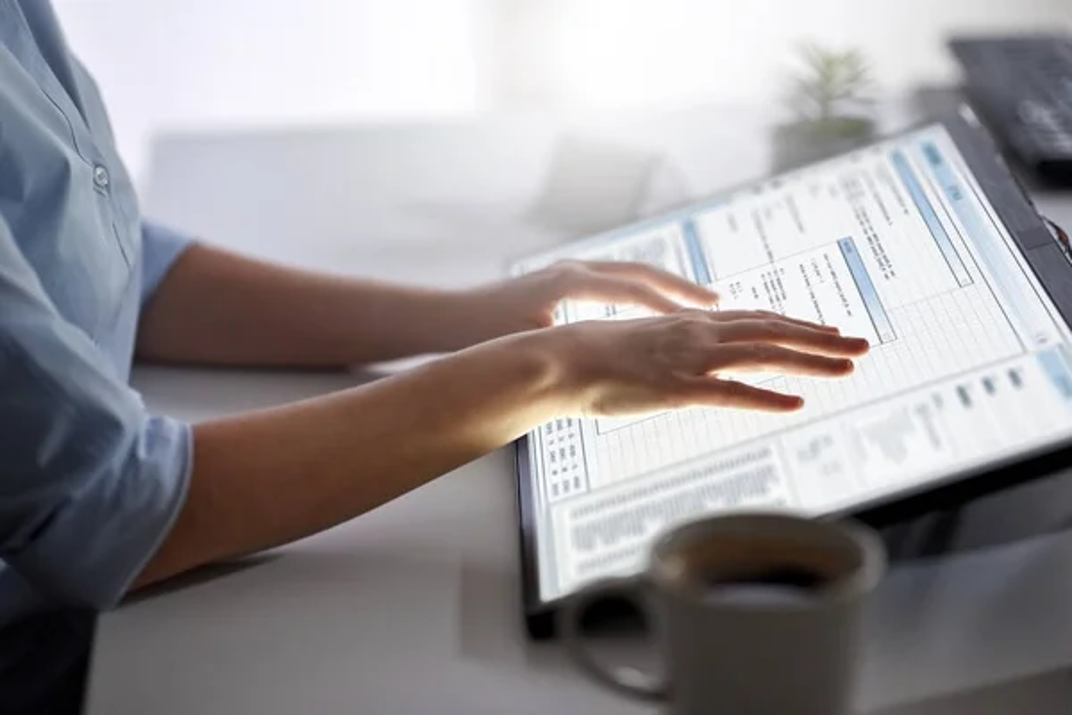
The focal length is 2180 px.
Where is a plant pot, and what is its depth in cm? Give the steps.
Location: (817, 140)
Edge pixels: (772, 151), (874, 126)
Span in pixels = sqrt((874 - 772)^2 + (151 - 126)^2) = 105 px
Actual span: about 10.0 cm
Depth = focal length * actual span / span in pixels = 2180 * 10.0 / 105 = 207.6 cm
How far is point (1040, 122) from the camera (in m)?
2.179
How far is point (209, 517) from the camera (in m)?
1.538
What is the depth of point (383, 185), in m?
2.248
